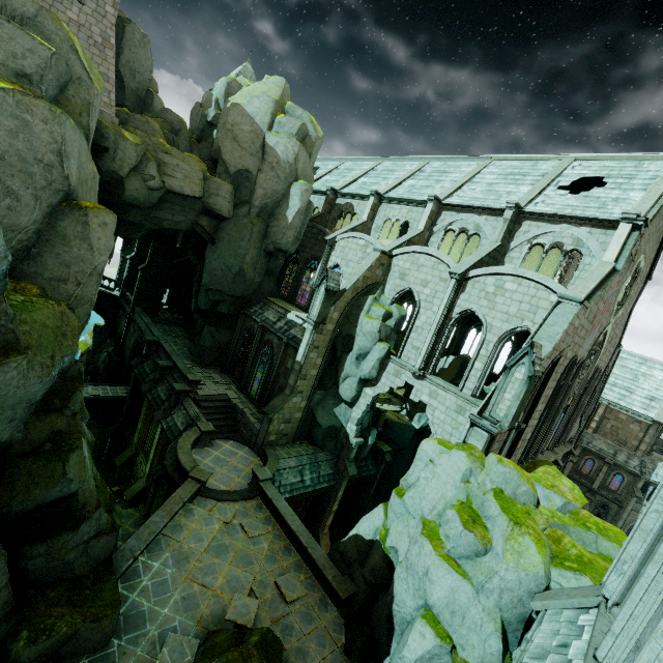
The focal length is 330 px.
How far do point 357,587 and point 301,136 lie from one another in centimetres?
2908

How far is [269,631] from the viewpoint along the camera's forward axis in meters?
11.1

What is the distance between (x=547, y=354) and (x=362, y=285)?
1193 cm

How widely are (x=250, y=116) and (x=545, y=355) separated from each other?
25676mm

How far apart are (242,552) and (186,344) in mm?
22453

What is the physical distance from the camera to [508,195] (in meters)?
22.8

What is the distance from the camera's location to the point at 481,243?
22469 millimetres

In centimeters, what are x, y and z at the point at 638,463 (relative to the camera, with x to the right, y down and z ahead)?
(3087, 1327, 3331)

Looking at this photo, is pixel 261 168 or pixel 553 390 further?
pixel 261 168

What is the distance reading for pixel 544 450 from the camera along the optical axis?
23312mm

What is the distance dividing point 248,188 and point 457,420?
72.7 feet

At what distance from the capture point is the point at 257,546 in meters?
15.3

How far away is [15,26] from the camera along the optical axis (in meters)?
9.62

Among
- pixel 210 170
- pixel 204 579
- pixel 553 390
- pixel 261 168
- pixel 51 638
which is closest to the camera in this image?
pixel 51 638

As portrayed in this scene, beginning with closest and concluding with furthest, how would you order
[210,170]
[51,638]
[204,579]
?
[51,638] → [204,579] → [210,170]

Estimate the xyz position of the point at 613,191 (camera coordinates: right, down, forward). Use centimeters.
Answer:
(1655, -823, 1944)

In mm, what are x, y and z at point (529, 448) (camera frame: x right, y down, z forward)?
(11567, 6795, 19328)

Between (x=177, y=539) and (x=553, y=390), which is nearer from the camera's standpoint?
(x=177, y=539)

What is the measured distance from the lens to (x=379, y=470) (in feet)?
88.8

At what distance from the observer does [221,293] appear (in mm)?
27188

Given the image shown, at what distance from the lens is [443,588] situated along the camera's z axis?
10.5 meters

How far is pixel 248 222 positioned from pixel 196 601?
73.6 ft

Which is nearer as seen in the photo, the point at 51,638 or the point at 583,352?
the point at 51,638
